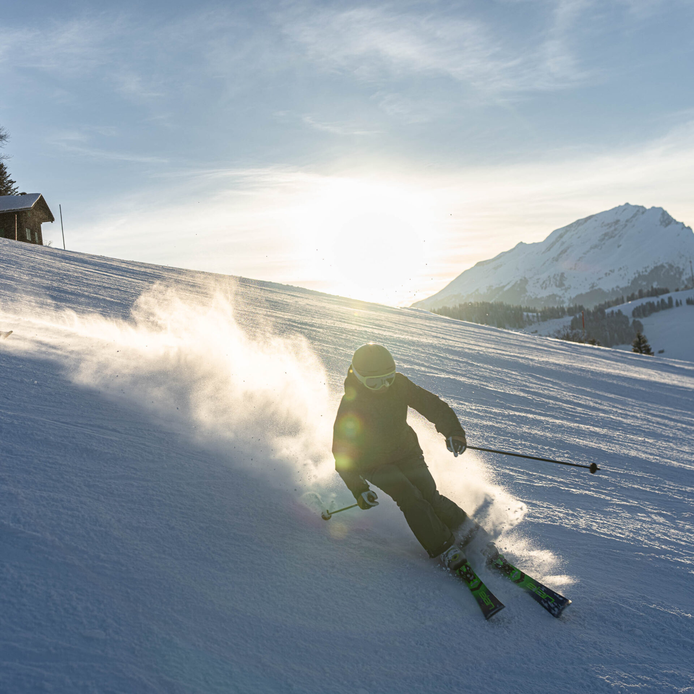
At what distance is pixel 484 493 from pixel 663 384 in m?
15.8

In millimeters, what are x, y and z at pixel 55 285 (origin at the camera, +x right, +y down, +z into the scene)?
(-7268, -1544, 11398)

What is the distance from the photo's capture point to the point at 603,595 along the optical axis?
294 cm

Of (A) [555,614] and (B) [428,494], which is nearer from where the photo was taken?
(A) [555,614]

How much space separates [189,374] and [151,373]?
47 centimetres

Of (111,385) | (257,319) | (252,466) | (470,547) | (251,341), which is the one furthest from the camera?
(257,319)

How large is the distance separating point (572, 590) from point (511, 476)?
196 cm

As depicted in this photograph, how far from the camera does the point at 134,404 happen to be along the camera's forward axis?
4695 millimetres

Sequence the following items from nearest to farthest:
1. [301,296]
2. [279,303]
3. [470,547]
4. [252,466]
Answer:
[470,547]
[252,466]
[279,303]
[301,296]

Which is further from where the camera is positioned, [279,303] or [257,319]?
[279,303]

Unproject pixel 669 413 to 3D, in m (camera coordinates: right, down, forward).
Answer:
(7.79, 1.61, 11.05)

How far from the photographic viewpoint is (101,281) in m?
14.2

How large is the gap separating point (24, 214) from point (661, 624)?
40.8 metres

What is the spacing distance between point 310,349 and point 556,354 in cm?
1349

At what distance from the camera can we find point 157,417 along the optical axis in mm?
4508

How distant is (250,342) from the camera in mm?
9016

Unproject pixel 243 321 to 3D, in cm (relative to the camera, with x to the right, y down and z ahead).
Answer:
(-271, -66, 1203)

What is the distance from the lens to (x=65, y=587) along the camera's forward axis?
2195mm

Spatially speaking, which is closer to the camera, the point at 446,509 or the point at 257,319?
the point at 446,509

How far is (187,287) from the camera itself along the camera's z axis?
17.9 m

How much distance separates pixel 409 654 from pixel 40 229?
1643 inches

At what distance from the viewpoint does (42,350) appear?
576cm

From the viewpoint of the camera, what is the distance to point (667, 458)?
6.85 metres
